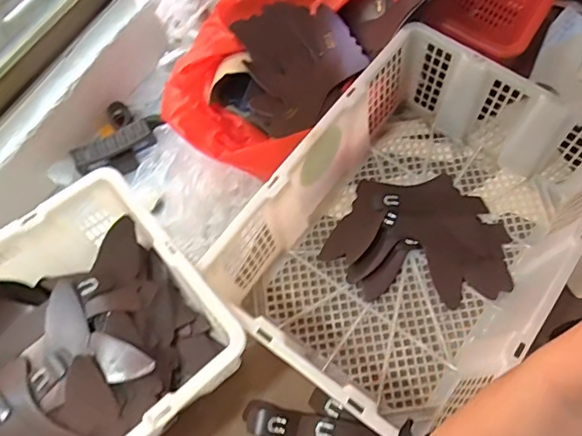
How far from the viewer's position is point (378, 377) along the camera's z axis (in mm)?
684

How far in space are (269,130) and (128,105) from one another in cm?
27.9

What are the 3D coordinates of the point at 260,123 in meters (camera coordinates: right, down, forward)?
(-0.044, -0.142, 0.767)

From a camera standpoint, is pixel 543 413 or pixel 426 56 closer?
pixel 543 413

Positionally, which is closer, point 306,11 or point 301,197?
point 301,197

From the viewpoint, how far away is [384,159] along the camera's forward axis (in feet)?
2.650

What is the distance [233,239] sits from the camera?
639 mm

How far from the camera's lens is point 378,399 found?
0.674 m

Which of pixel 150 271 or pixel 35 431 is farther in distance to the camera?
pixel 150 271

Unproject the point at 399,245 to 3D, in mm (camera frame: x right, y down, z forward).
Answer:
(160, 39, 736)

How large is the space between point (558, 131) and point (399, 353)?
385 millimetres

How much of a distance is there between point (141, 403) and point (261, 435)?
153mm

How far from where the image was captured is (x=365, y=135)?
78.8cm

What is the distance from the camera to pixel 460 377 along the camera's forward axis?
662 mm

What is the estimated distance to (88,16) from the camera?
816 millimetres

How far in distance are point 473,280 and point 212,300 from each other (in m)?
0.378

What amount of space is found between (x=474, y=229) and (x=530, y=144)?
0.151m

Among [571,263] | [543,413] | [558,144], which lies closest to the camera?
[543,413]

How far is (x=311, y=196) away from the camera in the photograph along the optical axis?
0.745 meters

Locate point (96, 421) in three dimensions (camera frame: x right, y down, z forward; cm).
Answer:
(-22.5, 23.7, 62.4)

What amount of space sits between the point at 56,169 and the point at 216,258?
350 mm

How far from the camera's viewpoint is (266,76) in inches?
30.27

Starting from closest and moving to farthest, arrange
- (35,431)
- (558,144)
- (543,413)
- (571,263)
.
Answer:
1. (543,413)
2. (571,263)
3. (35,431)
4. (558,144)
